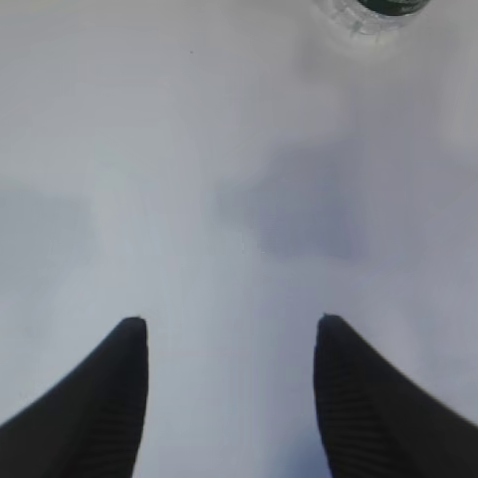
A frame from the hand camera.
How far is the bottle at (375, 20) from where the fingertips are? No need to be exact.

roughly 0.24 metres

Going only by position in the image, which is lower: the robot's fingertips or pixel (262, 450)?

pixel (262, 450)

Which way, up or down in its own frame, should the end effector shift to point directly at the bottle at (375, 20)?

up

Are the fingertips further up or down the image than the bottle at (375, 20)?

down

